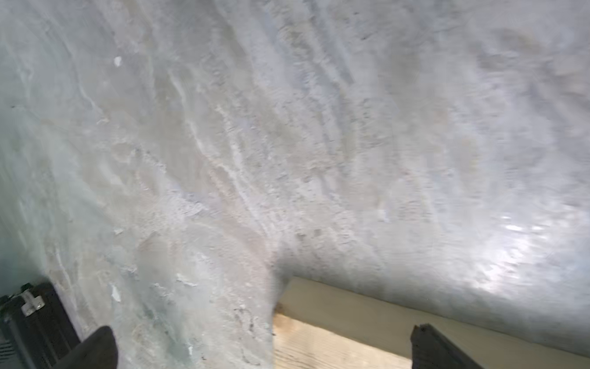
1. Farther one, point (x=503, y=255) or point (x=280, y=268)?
Point (x=280, y=268) sits farther back.
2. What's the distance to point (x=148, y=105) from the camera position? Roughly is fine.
0.24 m, roughly.
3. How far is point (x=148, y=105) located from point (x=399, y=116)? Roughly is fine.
They're about 0.19 m apart.
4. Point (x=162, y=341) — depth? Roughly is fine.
It's roughly 0.31 m from the lens.
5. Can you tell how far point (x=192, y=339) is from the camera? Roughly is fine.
Somewhere near 0.29 m.
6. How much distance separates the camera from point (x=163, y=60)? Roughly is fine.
Its depth is about 0.22 m.
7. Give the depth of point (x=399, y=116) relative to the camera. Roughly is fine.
It's 0.18 m away.
